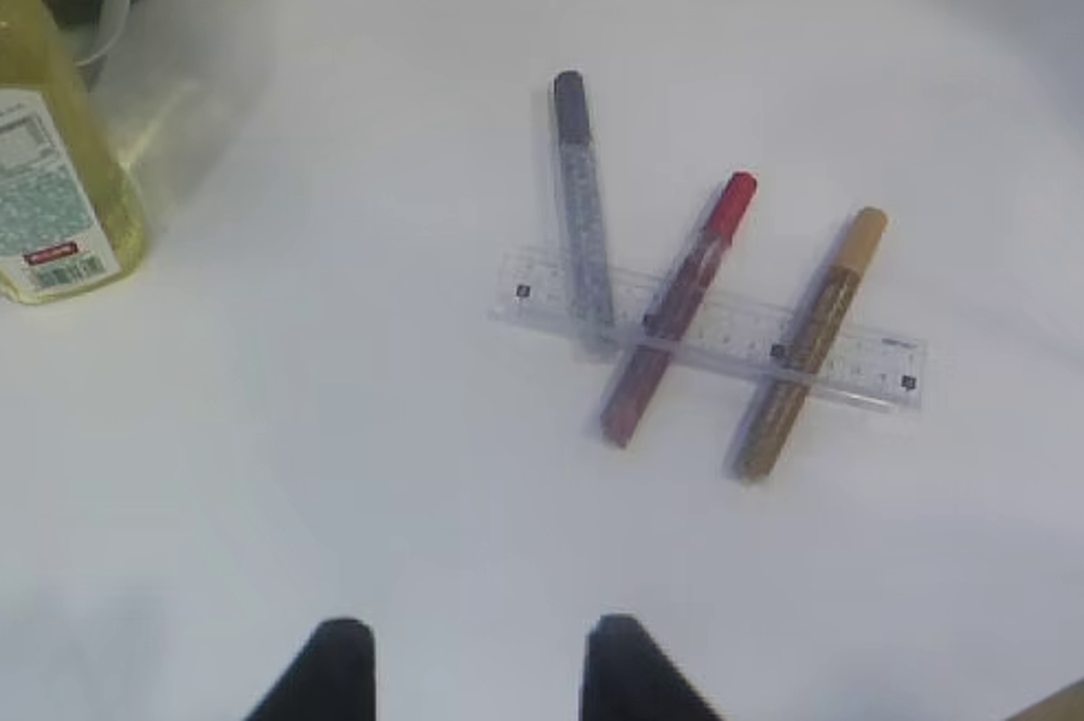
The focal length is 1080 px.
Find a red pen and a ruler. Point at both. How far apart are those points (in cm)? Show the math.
Red pen: at (667, 324), depth ≈ 42.4 cm
Ruler: at (871, 368), depth ≈ 42.1 cm
Offset across the image ≈ 8.0 cm
Depth offset = 42.4 − 42.1 = 0.3 cm
Straight-line distance = √(offset across the image² + depth offset²) = √(8.0² + 0.3²) = 8.0 cm
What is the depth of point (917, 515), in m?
0.411
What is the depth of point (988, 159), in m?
0.467
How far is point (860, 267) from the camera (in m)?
0.436
